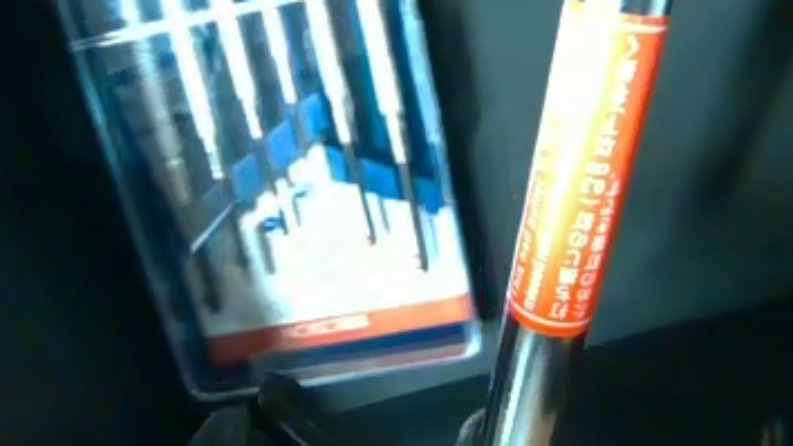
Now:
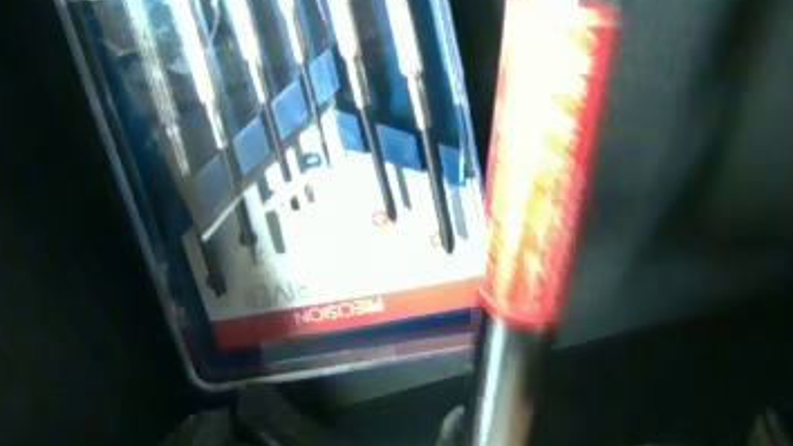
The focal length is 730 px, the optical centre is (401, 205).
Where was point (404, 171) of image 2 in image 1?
[384, 200]
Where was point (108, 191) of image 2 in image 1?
[114, 218]
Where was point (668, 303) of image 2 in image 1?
[623, 320]
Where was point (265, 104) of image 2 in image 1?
[259, 140]
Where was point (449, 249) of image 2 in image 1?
[425, 270]
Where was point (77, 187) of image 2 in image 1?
[85, 213]
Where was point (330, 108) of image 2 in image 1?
[317, 144]
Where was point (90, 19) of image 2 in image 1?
[101, 63]
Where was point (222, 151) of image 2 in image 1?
[220, 182]
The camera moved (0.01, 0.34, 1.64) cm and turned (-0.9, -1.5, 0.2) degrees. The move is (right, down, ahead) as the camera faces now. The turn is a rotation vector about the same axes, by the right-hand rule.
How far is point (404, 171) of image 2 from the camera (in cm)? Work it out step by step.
In image 1: (384, 200)
Lens distortion: small
With the camera's turn undone = (384, 200) rotated by (0.9, 1.5, -0.2) degrees = (403, 189)
Disparity in y = 189 − 171 = 18 px
Pixels from centre = 189 − 205 = -16 px
Depth = (focal length × move down − pixels from centre × move ahead) ÷ disparity = (730 × 0.34 − (-16) × 1.64) ÷ 18 = (248.2 − (-26.24)) ÷ 18 = 274.44 ÷ 18 = 15.2 cm
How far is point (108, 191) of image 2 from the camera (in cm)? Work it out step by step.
In image 1: (114, 218)
Lens distortion: small
With the camera's turn undone = (114, 218) rotated by (0.9, 1.5, -0.2) degrees = (136, 207)
Disparity in x = 136 − 108 = 28 px
Pixels from centre = 136 − 401 = -265 px
Depth = (focal length × move right − pixels from centre × move ahead) ÷ disparity = (730 × 0.01 − (-265) × 1.64) ÷ 28 = (7.3 − (-434.6)) ÷ 28 = 441.9 ÷ 28 = 15.8 cm
